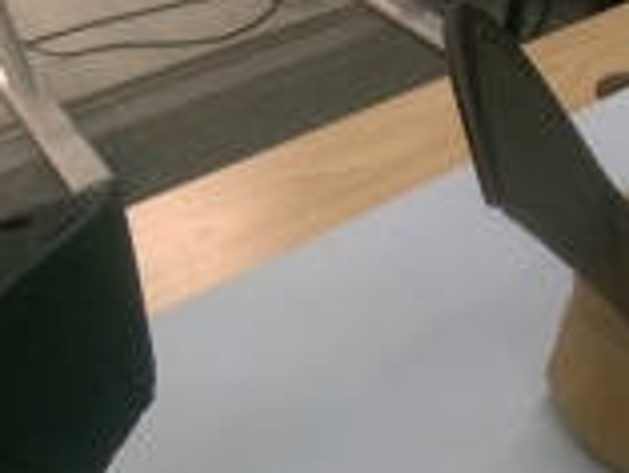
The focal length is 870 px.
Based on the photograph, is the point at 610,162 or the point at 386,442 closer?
the point at 386,442

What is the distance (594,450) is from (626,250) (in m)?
0.098

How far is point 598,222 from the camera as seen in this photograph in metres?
0.196

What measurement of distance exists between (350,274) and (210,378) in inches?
2.93

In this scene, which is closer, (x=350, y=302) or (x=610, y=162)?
(x=350, y=302)

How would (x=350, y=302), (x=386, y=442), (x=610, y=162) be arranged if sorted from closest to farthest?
1. (x=386, y=442)
2. (x=350, y=302)
3. (x=610, y=162)

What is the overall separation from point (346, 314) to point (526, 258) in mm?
83

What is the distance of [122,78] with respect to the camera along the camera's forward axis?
1.803 metres

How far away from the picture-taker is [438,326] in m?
0.348

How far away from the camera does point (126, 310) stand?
0.291ft

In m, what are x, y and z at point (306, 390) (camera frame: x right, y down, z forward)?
(-0.002, 0.058, 0.332)

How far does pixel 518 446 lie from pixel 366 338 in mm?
79

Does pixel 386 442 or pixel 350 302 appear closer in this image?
pixel 386 442

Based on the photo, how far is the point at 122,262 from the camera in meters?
0.088

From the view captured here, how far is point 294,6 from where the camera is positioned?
6.548ft

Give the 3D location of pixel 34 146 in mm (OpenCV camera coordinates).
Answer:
(-460, -149, 1654)

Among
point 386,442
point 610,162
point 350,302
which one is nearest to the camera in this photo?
point 386,442

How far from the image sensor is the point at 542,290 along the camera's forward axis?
357mm

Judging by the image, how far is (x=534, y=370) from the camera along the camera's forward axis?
32.4 cm

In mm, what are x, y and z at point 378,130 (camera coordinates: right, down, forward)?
(38, -59, 498)

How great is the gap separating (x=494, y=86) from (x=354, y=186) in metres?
0.302

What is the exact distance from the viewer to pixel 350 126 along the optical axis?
1.653 feet

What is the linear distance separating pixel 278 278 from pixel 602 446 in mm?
160
